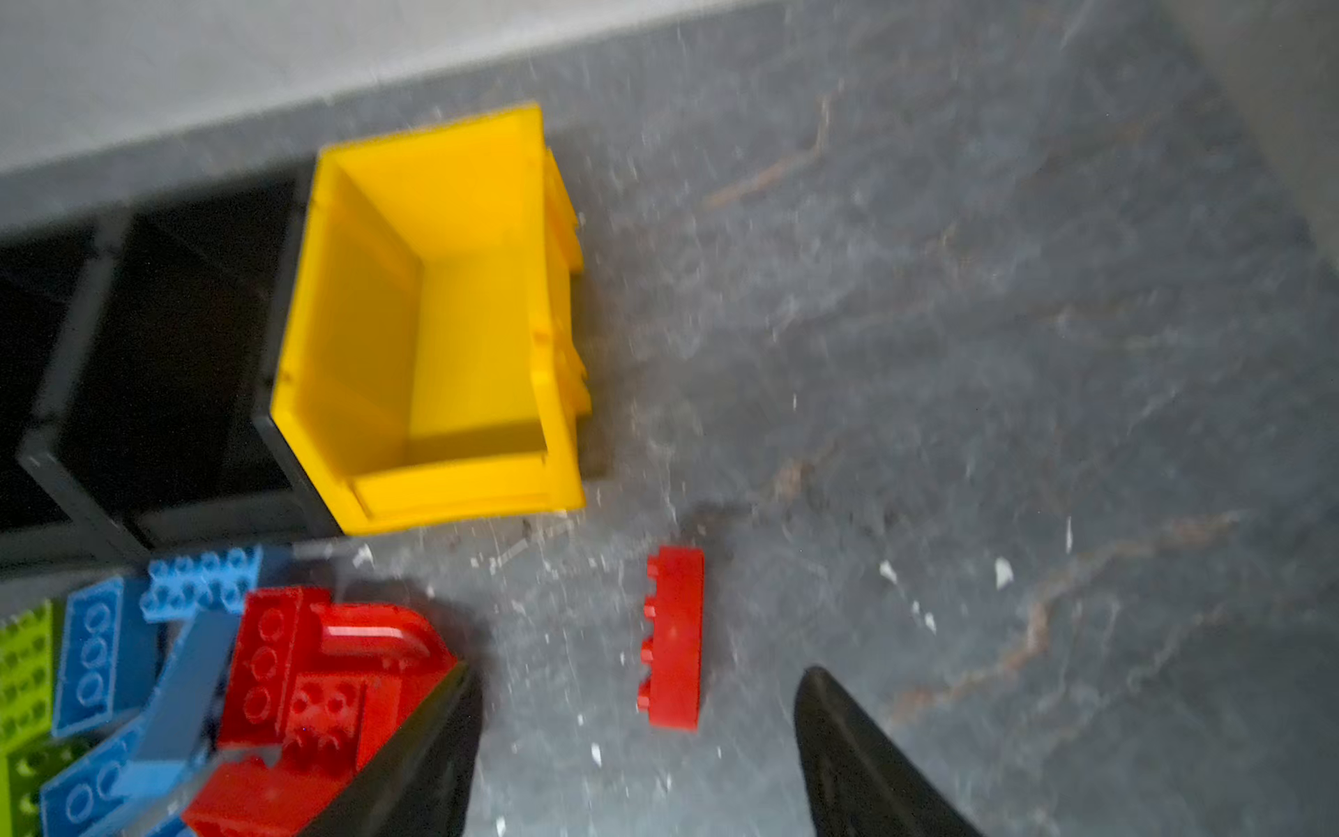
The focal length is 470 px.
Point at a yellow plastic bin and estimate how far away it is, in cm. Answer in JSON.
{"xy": [429, 402], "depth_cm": 27.3}
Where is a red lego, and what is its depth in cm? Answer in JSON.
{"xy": [671, 652], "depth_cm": 19.3}
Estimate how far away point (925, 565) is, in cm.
21.2
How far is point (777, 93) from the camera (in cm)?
31.2
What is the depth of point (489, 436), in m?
0.262
